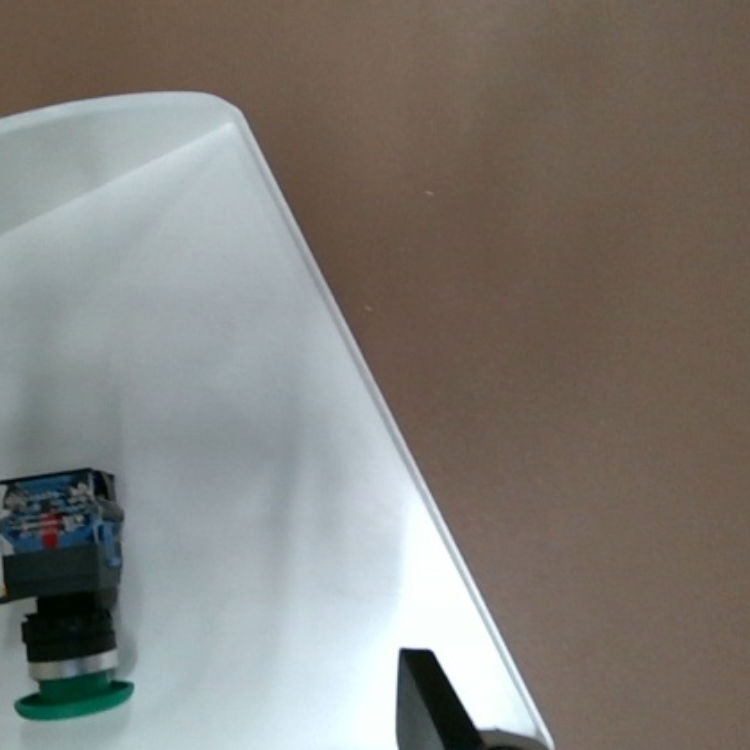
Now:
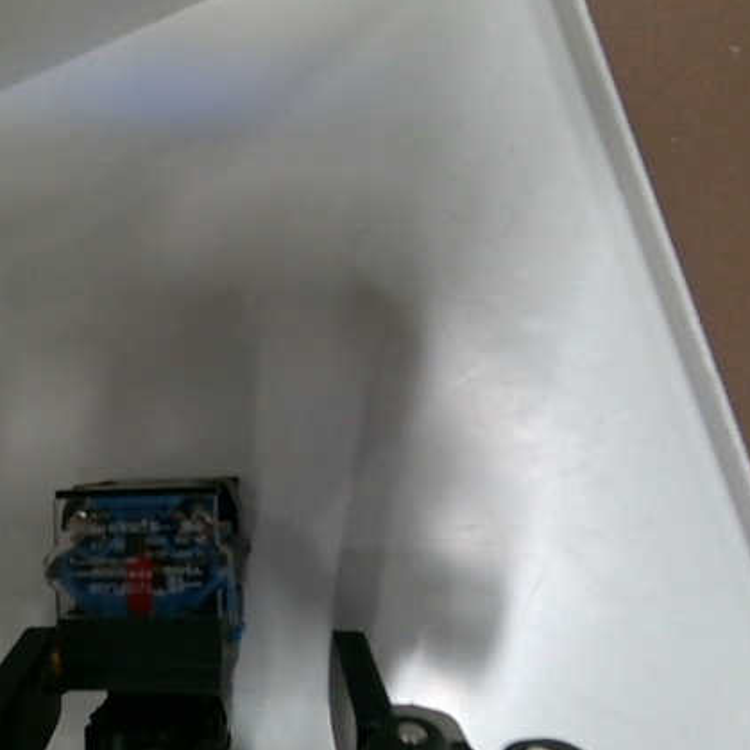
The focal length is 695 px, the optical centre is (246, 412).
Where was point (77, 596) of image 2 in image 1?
[13, 542]
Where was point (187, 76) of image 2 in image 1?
[69, 241]
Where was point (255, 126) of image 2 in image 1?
[110, 266]
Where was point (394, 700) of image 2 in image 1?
[221, 605]
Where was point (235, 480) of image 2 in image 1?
[111, 475]
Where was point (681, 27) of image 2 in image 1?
[391, 184]
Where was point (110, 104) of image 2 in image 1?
[24, 260]
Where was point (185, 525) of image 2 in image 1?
[73, 491]
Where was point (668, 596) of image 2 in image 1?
[375, 519]
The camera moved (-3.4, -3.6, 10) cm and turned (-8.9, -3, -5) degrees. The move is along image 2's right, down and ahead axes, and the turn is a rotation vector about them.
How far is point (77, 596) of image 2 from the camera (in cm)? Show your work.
Match in image 1: (13, 542)
Lens distortion: small
Without the rotation = (13, 542) rotated by (8.9, 3, 5) degrees = (50, 413)
Shift in y = 413 - 596 = -183 px
Pixels from centre = 413 - 412 = 1 px
Depth = (focal length * move down - pixels from centre * move ahead) / shift = (695 * (-3.6) - 1 * 10) / (-183) = (-2502 - 10) / (-183) = -2512 / (-183) = 13.7 cm
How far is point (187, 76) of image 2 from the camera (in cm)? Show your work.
Match in image 1: (69, 241)
Lens distortion: small
Without the rotation = (69, 241) rotated by (8.9, 3, 5) degrees = (120, 110)
Shift in x = 120 - 187 = -67 px
Pixels from centre = 120 - 246 = -126 px
Depth = (focal length * move right - pixels from centre * move ahead) / shift = (695 * (-3.4) - (-126) * 10) / (-67) = (-2363 - (-1260)) / (-67) = -1103 / (-67) = 16.5 cm
